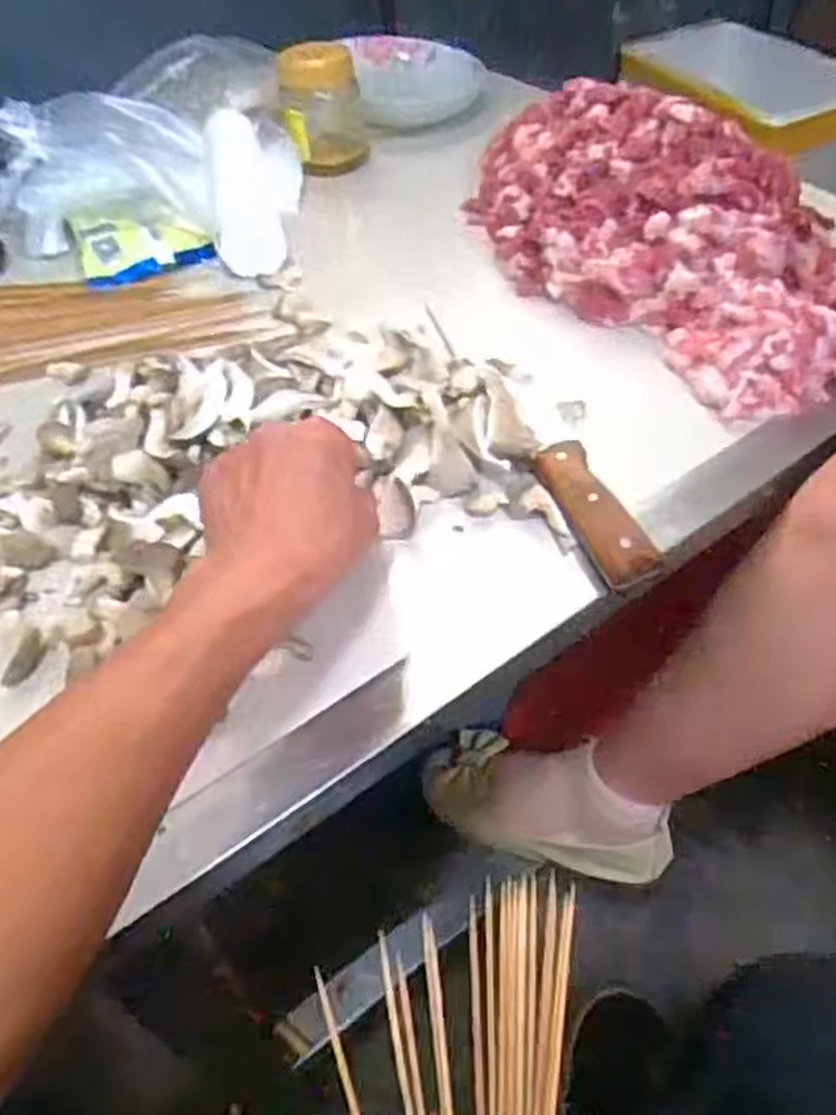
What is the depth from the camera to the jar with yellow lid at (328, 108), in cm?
83.6
